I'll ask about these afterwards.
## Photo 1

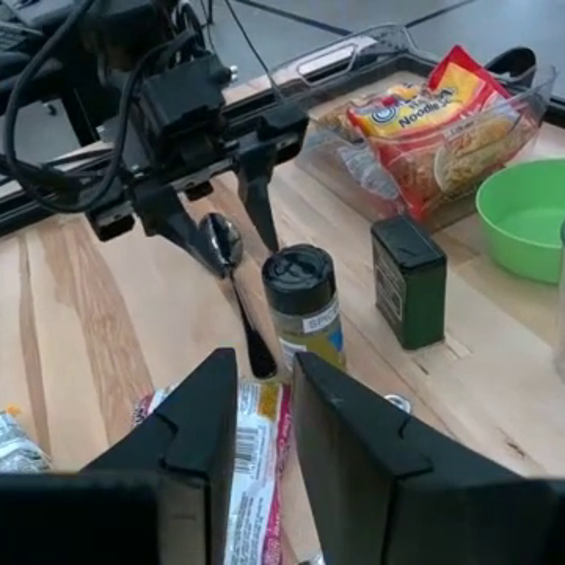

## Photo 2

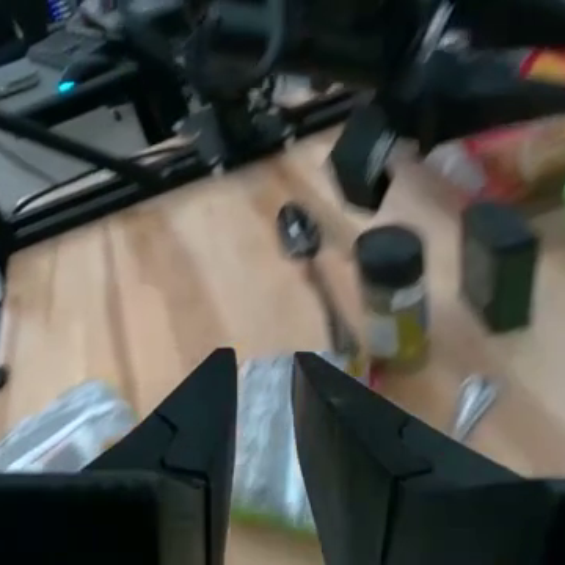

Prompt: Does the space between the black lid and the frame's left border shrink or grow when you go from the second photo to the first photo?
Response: shrink

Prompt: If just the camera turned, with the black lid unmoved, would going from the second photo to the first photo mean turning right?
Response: yes

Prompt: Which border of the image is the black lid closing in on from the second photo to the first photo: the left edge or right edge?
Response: left edge

